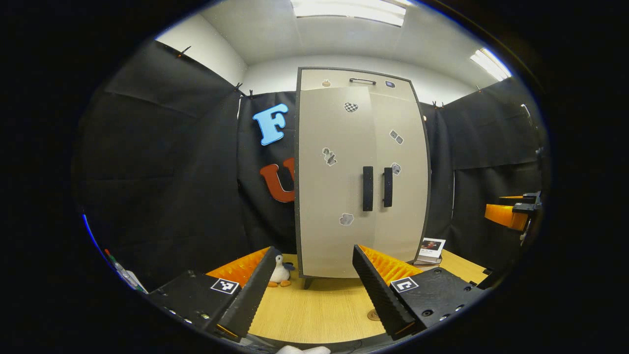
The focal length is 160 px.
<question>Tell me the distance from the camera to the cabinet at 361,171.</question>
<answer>51.1 cm.</answer>
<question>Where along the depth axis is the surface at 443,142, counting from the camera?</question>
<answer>108.4 cm.</answer>
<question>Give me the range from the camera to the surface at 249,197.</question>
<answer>110.9 cm.</answer>
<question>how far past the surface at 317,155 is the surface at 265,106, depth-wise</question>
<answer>56.9 cm.</answer>
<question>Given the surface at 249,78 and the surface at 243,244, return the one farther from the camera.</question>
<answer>The surface at 249,78.</answer>
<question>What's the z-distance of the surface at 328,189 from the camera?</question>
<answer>51.1 cm.</answer>
